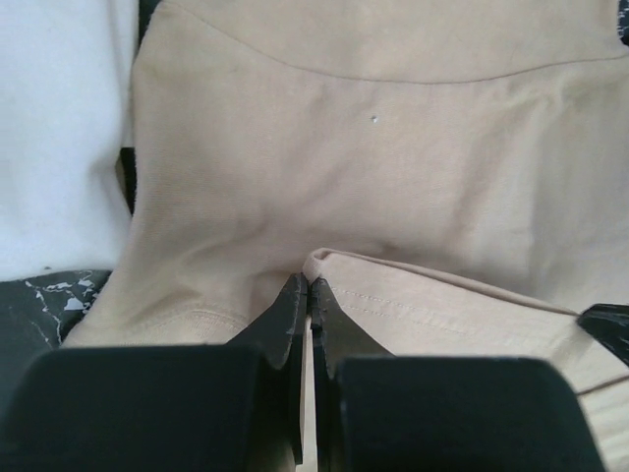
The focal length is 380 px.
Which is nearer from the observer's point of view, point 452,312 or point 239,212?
point 239,212

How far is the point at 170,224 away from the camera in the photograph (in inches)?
5.63

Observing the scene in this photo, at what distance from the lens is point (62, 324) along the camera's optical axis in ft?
0.510

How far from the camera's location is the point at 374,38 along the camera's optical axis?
0.162 meters

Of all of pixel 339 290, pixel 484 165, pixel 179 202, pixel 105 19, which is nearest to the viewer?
pixel 105 19

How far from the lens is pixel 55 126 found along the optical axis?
11.2 centimetres

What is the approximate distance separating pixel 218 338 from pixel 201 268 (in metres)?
0.035

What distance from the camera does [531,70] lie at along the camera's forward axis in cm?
19.0

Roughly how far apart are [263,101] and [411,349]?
0.143 m

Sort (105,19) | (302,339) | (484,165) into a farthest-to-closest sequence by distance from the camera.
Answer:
(484,165)
(105,19)
(302,339)

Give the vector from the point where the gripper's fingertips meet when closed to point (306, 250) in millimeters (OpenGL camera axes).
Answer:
(-3, 14, -30)

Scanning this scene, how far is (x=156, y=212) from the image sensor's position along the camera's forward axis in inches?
5.43

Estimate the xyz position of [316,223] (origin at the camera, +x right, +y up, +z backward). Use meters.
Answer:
(0.000, 0.007, -0.177)

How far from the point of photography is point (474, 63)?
0.179 meters

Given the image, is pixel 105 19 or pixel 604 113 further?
pixel 604 113

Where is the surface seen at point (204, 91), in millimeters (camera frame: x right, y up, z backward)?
(-43, 57, -148)

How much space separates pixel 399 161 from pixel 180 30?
0.349ft

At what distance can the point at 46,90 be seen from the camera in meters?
0.110

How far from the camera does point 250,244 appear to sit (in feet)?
0.550

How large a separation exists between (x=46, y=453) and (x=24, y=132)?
0.373 feet

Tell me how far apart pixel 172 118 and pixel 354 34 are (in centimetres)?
8.2

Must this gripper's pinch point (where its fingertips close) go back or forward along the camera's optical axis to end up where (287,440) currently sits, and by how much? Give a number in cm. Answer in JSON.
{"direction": "back", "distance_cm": 8.5}

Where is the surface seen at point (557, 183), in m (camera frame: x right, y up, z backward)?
(0.137, 0.032, -0.216)

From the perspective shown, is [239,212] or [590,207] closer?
[239,212]

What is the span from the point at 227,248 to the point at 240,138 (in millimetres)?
46

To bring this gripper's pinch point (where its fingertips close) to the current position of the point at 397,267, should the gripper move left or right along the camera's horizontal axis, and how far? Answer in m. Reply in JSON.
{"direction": "right", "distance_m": 0.040}

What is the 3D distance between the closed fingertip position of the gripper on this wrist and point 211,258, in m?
0.044
